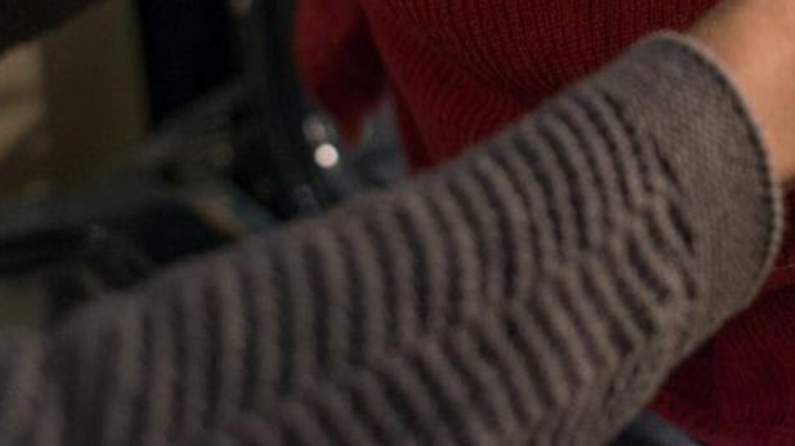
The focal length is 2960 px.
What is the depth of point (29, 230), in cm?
125.9
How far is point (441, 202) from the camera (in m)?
0.802
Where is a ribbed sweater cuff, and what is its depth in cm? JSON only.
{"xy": [706, 163], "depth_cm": 81.8}
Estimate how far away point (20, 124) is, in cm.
141.6
